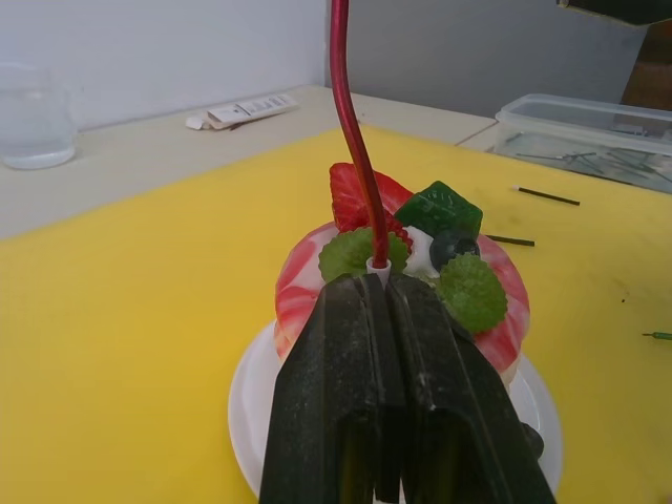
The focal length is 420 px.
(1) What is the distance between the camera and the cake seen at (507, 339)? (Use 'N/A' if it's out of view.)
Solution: 10.9 cm
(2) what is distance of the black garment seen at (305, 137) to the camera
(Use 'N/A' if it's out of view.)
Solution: N/A
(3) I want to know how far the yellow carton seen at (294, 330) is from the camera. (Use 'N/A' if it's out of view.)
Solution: N/A
